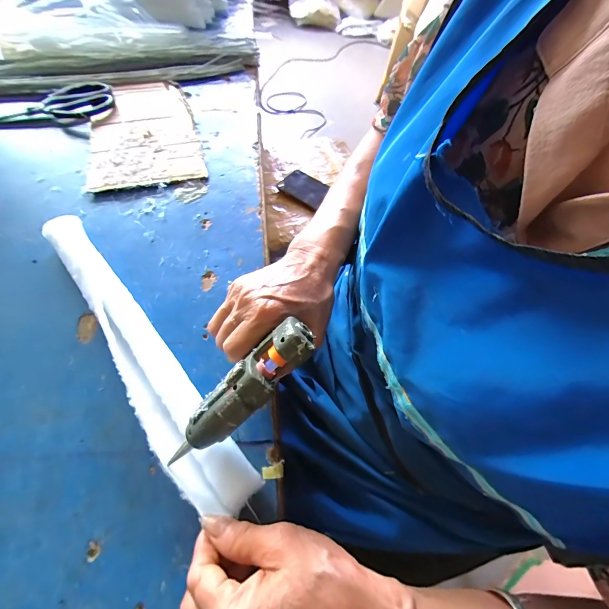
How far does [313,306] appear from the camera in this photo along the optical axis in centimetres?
24.0

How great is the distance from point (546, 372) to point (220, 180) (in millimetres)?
406

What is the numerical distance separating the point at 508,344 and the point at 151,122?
53.8 centimetres

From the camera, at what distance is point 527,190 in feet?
0.439

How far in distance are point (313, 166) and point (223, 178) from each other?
41.7 centimetres

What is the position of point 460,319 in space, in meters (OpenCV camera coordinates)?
(0.081, 0.008, 0.162)

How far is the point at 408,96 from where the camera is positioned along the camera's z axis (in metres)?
0.225

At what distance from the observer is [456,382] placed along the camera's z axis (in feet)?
0.528

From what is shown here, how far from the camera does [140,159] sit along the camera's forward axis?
42.1 centimetres

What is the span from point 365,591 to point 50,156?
0.584 metres

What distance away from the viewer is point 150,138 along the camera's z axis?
447 millimetres

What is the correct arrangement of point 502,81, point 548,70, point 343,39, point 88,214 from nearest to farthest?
1. point 548,70
2. point 502,81
3. point 88,214
4. point 343,39

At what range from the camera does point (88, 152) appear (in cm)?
42.9

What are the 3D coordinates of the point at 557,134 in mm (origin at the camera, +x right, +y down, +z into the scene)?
(103, -69, 126)

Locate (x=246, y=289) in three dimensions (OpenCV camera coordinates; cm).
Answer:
(-4.5, -1.2, 24.0)

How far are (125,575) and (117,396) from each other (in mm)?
126

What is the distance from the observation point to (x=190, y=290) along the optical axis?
1.077 ft

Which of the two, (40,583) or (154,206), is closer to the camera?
(40,583)

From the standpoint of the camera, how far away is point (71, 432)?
252 millimetres

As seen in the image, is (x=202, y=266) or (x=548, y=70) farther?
(x=202, y=266)

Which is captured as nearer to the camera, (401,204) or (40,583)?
(401,204)

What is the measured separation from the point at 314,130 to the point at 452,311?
1694mm

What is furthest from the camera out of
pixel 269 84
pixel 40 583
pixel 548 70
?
pixel 269 84
